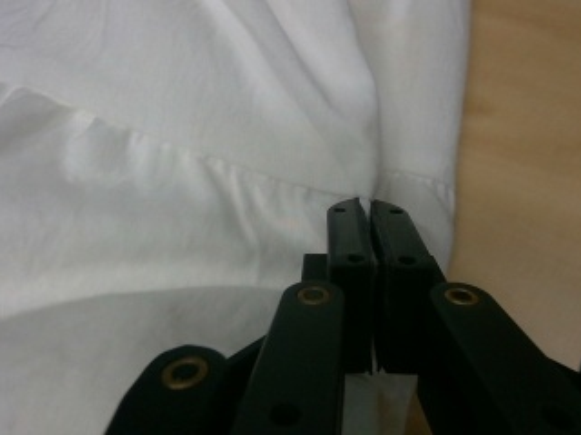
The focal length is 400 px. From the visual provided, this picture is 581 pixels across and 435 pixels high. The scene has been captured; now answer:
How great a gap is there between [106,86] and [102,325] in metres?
0.105

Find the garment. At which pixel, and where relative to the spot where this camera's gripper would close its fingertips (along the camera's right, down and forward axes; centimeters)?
[166, 182], offset (-6.1, -1.9, 2.8)

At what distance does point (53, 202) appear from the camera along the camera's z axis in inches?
5.49

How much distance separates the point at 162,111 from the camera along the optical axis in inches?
6.21

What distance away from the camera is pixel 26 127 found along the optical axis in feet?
0.544

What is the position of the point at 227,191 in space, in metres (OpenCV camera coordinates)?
(-0.020, -0.009, 0.133)

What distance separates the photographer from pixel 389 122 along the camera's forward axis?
0.130 m

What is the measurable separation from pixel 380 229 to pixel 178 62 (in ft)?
0.401

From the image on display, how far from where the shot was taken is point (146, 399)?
5.5 centimetres

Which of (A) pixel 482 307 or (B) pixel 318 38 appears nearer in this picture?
(A) pixel 482 307

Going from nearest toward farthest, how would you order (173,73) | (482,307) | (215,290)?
1. (482,307)
2. (215,290)
3. (173,73)

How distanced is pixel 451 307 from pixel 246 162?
0.090 m

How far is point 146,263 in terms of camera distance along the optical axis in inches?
4.77

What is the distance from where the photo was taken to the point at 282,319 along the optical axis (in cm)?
6.5

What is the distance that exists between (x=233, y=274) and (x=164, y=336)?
2.5 centimetres

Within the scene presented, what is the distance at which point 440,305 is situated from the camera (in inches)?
2.61

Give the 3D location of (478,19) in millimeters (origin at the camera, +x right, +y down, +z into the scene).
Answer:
(80, -85, 160)

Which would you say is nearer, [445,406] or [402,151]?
[445,406]
